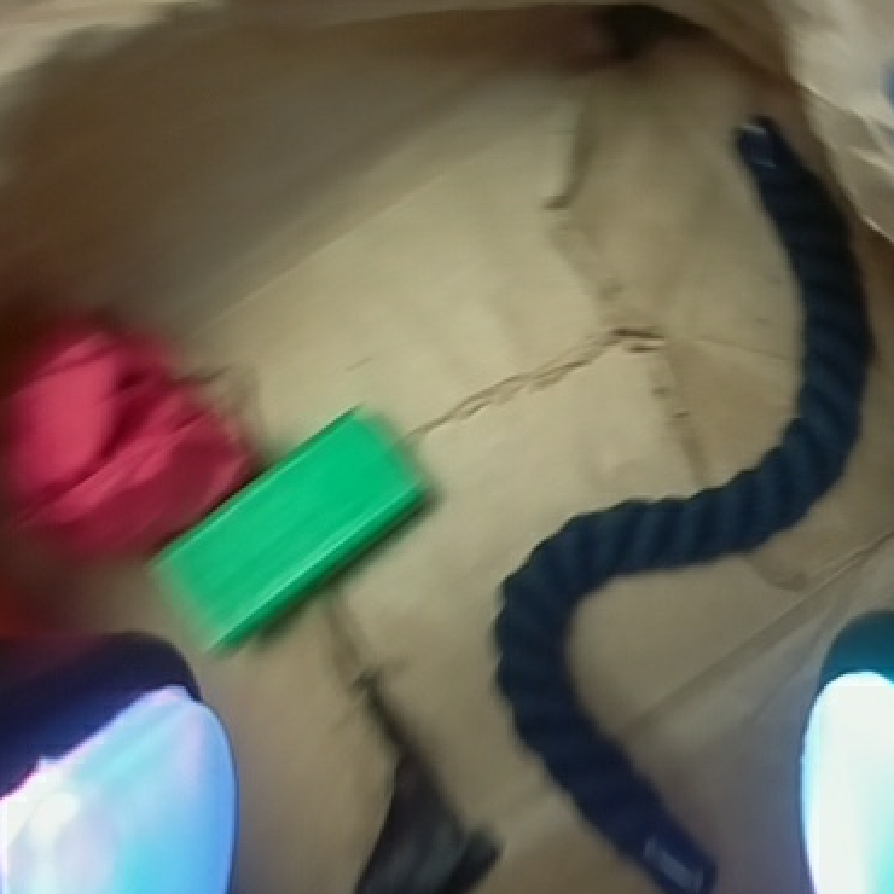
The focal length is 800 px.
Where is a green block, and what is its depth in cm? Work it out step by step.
Pixel: (291, 527)
Edges: (254, 481), (330, 579)
Apparent size = √((330 - 254)² + (579 - 481)²) = 124 px
Real size ≈ 3.1 cm
Depth = focal length · real size / apparent size = 800 · 3.1 / 124 = 20.0 cm
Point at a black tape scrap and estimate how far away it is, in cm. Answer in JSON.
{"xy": [411, 868], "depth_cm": 19.6}
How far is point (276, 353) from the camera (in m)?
0.225
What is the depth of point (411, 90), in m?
0.228
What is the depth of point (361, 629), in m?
0.211
